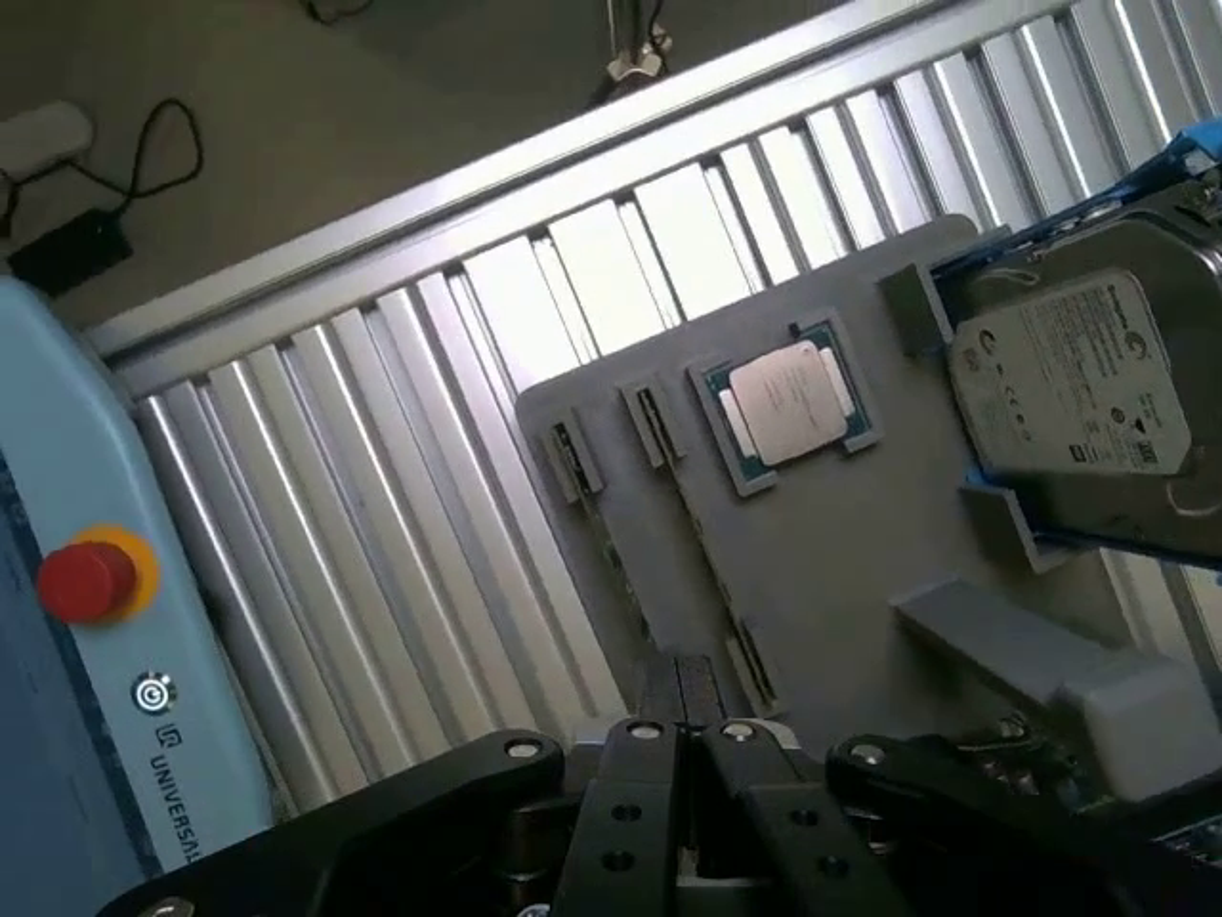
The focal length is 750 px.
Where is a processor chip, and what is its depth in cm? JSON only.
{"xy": [787, 404], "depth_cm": 30.1}
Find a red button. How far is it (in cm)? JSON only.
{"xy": [86, 575], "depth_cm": 26.7}
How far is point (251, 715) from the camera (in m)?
0.331
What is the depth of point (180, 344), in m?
0.325
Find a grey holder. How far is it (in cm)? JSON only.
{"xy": [842, 575], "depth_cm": 31.7}
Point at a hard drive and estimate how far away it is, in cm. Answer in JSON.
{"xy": [1079, 384], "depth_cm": 22.9}
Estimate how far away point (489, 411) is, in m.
0.324
